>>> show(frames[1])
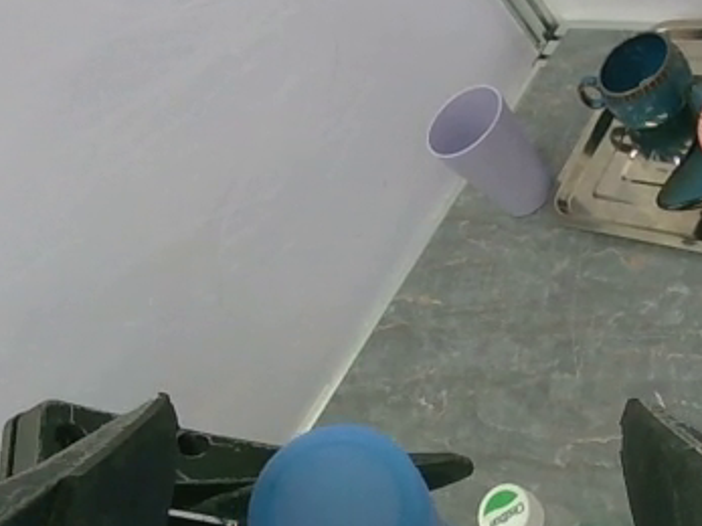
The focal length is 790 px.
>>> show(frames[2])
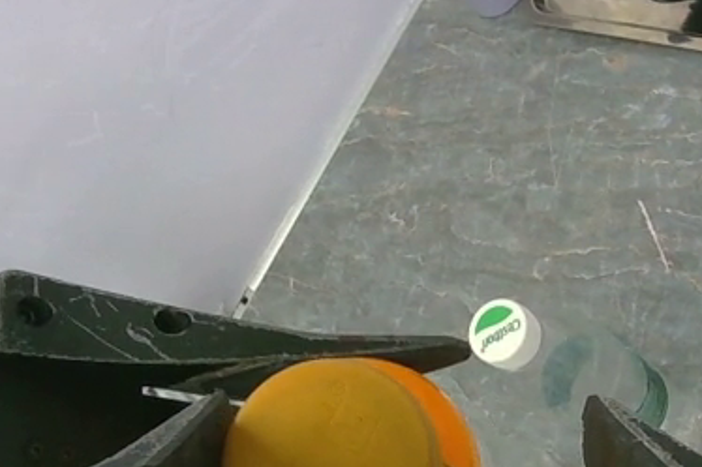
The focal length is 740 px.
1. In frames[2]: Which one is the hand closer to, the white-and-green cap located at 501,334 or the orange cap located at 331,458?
The orange cap.
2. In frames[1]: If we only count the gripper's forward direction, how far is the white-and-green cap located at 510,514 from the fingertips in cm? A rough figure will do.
Around 10cm.
